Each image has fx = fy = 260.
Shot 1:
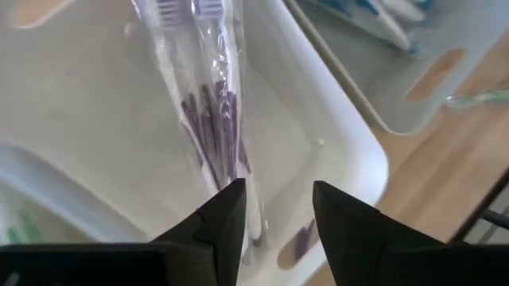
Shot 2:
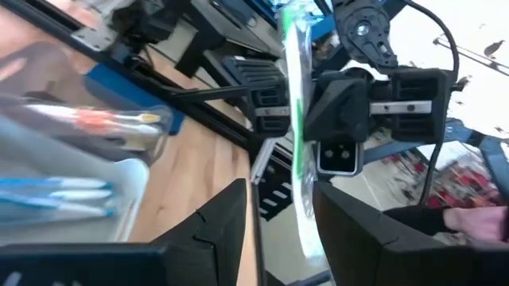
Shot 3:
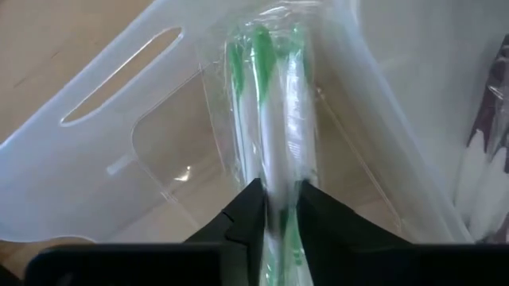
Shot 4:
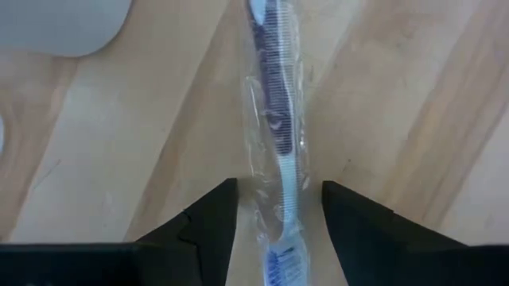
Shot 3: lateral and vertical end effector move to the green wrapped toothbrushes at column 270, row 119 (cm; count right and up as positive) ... (-0.4, +2.9)
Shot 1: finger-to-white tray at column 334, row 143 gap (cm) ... 9.8
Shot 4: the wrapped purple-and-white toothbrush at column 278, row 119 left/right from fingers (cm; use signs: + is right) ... -0.2
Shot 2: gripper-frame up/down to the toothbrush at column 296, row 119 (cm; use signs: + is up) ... +0.9
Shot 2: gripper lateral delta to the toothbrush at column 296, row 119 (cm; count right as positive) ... +1.8
